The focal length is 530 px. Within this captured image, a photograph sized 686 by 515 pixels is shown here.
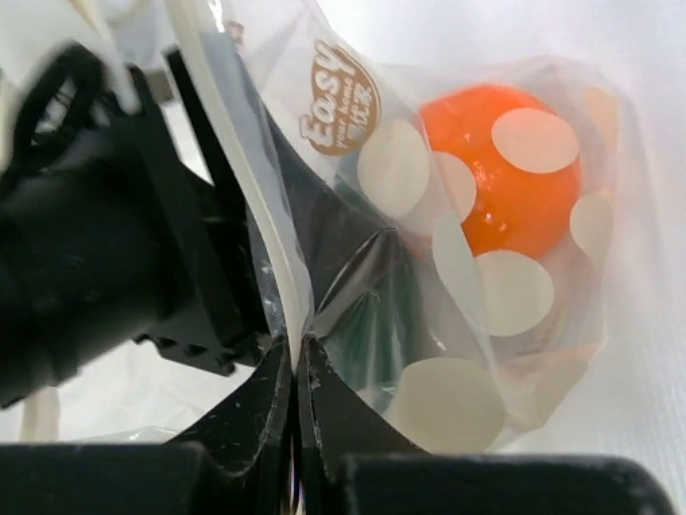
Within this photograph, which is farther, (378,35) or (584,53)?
(378,35)

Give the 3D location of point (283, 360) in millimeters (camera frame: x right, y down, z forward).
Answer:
(-14, 24, 122)

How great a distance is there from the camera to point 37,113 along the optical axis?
14.5 cm

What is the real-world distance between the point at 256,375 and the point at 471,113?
0.503 ft

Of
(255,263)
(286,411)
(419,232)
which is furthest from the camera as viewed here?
(419,232)

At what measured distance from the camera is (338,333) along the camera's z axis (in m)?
0.177

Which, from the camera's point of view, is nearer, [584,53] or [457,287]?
[457,287]

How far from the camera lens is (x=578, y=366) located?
0.217 metres

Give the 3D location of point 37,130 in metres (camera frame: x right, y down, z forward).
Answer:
(-0.089, -0.037, 0.148)

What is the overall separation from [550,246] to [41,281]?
18.2cm

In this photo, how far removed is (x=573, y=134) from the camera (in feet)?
0.719

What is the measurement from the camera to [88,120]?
147 mm

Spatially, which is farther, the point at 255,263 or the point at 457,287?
the point at 457,287

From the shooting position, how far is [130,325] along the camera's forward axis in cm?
14.5

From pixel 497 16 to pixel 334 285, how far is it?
18.2 centimetres

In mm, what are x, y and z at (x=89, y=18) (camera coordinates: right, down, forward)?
(-67, -64, 137)

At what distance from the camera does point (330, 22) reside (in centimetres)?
34.5

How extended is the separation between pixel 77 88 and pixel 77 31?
0.048ft

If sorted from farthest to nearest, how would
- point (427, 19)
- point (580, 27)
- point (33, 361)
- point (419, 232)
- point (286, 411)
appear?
point (427, 19), point (580, 27), point (419, 232), point (33, 361), point (286, 411)

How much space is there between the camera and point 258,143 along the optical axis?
5.73 inches

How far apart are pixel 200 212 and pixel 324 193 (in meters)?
0.048

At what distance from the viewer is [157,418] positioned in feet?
1.189

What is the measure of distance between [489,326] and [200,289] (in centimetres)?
11.9
